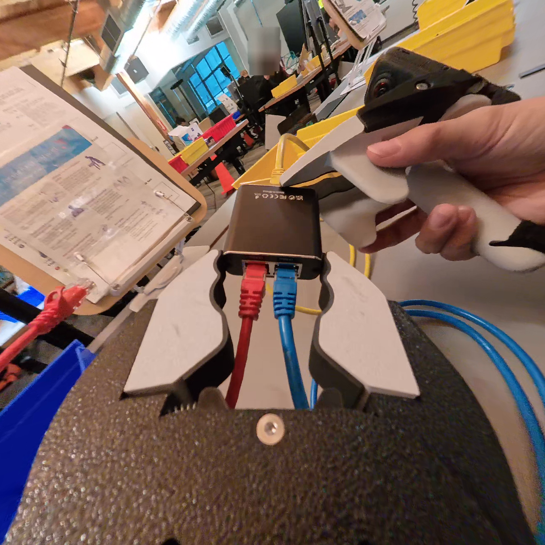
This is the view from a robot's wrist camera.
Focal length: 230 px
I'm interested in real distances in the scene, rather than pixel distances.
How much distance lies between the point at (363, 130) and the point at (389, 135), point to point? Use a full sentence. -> The estimated distance from the point at (389, 135) to the point at (363, 130) is 0.8 in.
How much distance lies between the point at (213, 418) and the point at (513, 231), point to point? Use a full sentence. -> The estimated distance from the point at (513, 231) to the point at (213, 418) is 7.1 in.
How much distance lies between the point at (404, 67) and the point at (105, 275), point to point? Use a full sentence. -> The estimated distance from the point at (105, 275) to the point at (404, 67) is 19.7 in.
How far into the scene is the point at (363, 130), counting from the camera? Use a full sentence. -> The image puts the point at (363, 130) at a depth of 5.1 in.
